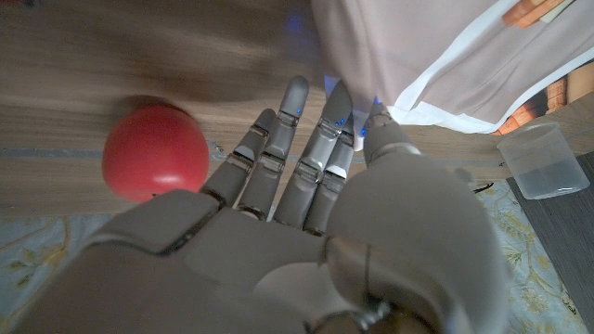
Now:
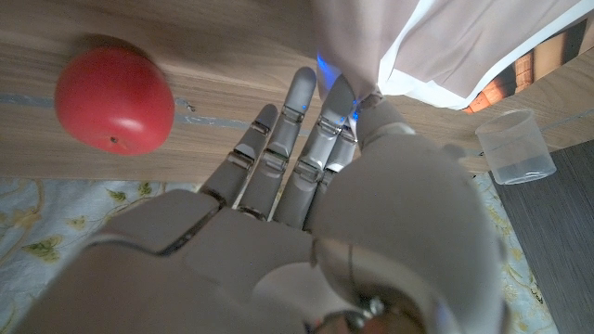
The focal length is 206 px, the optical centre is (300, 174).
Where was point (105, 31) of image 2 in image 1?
[147, 92]
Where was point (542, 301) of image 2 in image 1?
[575, 311]
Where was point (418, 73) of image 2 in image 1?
[448, 107]
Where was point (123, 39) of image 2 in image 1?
[163, 97]
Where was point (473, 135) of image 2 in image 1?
[495, 149]
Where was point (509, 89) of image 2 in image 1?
[539, 111]
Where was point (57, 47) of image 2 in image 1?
[100, 109]
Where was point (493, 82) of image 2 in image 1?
[523, 106]
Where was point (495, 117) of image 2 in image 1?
[518, 132]
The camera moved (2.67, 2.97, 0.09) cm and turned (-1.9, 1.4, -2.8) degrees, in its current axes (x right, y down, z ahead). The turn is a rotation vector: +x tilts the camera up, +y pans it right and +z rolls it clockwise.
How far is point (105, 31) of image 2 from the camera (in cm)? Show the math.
Same point in image 1: (147, 92)
Lens distortion: small, but non-square pixels can throw off triangulation
Depth by eye ≈ 15.6 cm
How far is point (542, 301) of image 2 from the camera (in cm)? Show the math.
Same point in image 1: (575, 311)
Lens distortion: small, but non-square pixels can throw off triangulation
Depth by eye ≈ 66.7 cm
